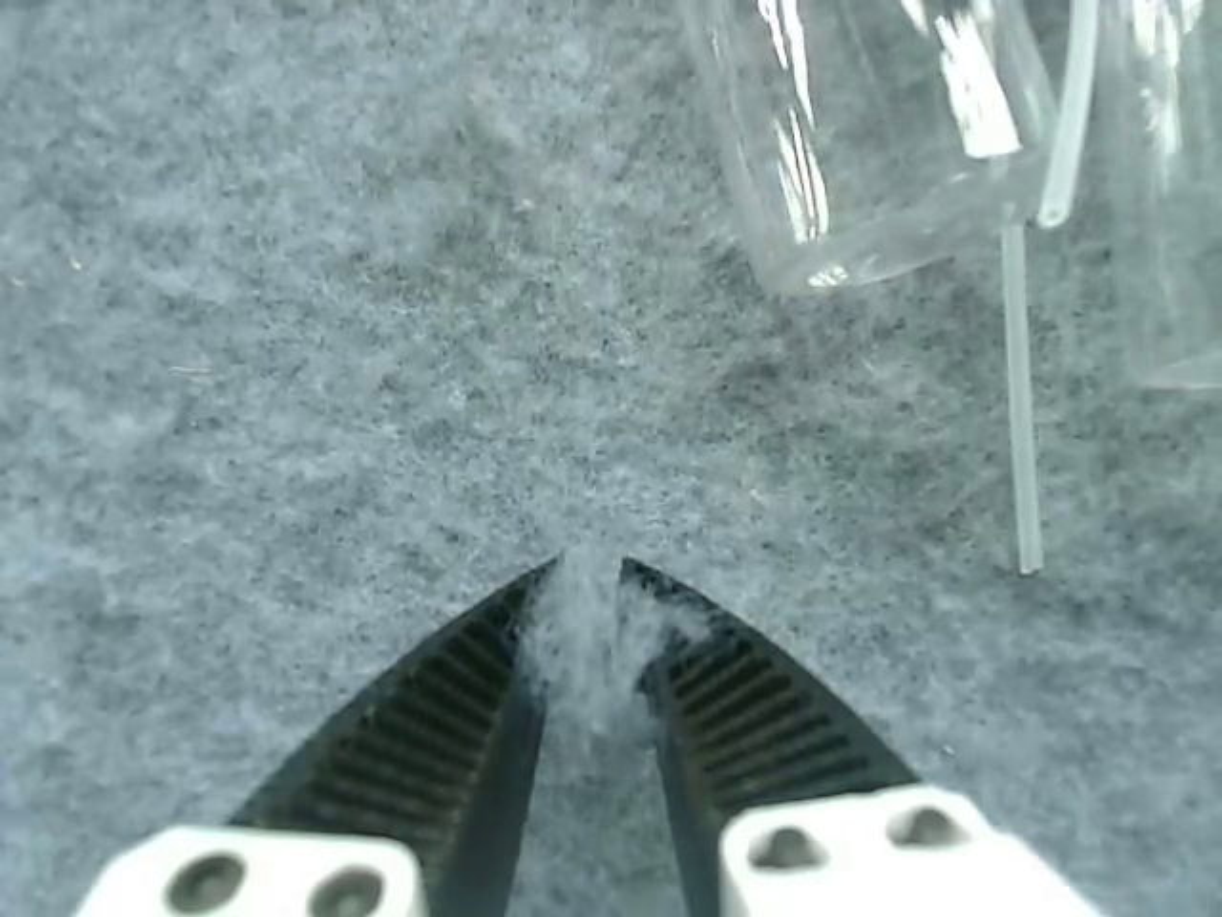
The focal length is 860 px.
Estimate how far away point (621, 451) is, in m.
0.14
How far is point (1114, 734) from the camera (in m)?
0.13
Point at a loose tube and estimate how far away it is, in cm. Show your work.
Location: (1022, 383)
Endpoints: (1010, 226), (1030, 573)
Size in pixels = sqrt((1030 - 1010)^2 + (573 - 226)^2) = 348 px
Real size: about 5.5 cm
Depth = focal length * real size / size in pixels = 860 * 5.5 / 348 = 13.6 cm
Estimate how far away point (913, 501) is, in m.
0.14
